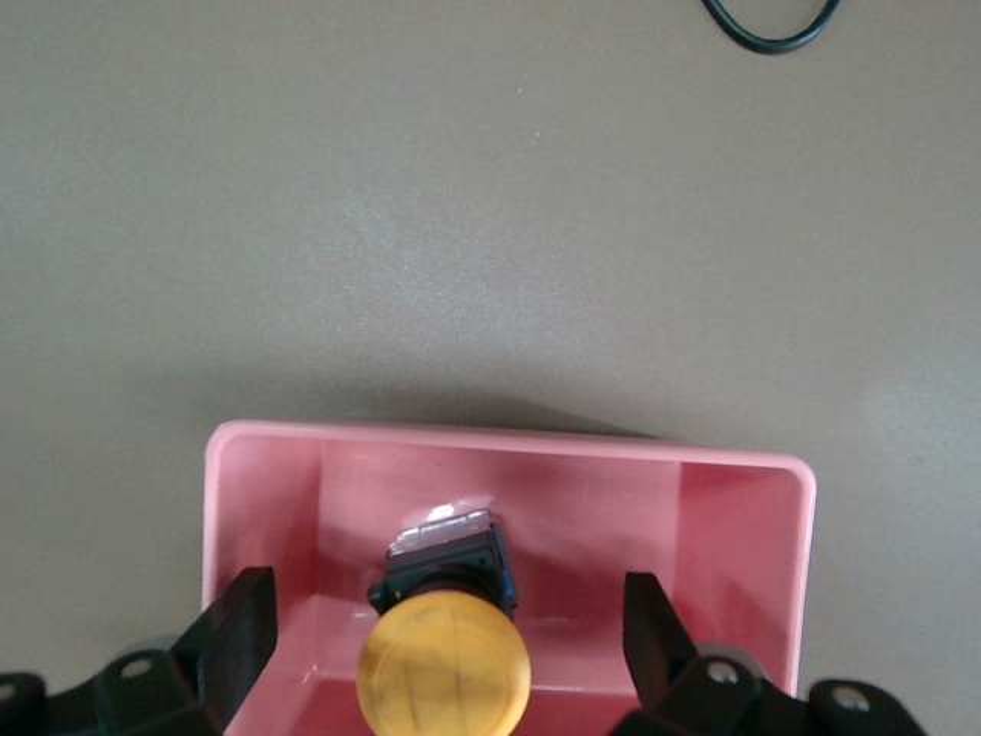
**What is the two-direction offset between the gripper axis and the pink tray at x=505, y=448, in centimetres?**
1 cm to the right and 4 cm up

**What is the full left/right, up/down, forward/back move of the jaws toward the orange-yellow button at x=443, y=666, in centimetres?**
0 cm to the left, 0 cm down and 4 cm back

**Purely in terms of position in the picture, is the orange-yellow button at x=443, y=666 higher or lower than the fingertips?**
lower

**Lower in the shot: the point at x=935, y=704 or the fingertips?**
the point at x=935, y=704

